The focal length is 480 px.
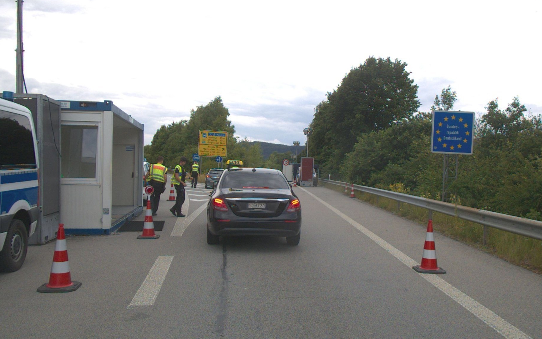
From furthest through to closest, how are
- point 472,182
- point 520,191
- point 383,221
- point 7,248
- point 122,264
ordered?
point 472,182
point 383,221
point 520,191
point 122,264
point 7,248

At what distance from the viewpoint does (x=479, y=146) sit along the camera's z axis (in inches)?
771

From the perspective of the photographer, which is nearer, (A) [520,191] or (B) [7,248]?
(B) [7,248]

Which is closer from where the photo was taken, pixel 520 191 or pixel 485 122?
pixel 520 191

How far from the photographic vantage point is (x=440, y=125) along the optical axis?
17.6 meters

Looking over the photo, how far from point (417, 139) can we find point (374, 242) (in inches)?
770

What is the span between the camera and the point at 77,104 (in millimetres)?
10321

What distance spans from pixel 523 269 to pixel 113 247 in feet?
23.5

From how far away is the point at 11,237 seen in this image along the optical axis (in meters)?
6.43

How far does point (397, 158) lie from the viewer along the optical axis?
92.6 ft

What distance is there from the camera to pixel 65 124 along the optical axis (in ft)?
33.9

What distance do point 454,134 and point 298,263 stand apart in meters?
11.9

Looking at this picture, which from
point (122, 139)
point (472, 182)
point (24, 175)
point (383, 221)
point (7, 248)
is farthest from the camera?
point (472, 182)

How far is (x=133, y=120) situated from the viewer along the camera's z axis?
1363 cm

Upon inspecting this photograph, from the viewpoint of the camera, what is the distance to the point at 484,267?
779 centimetres

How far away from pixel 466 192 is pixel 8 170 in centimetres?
1478

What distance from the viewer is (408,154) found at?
92.2ft

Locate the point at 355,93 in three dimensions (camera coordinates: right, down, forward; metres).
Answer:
(8.01, -6.87, 45.48)

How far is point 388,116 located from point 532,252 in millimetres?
37549

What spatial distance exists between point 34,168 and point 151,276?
2492mm

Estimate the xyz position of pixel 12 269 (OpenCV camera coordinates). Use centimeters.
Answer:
(-353, 130, 656)

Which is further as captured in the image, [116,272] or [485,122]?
[485,122]

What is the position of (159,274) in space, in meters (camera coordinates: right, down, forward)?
(-1.59, 1.42, 6.82)
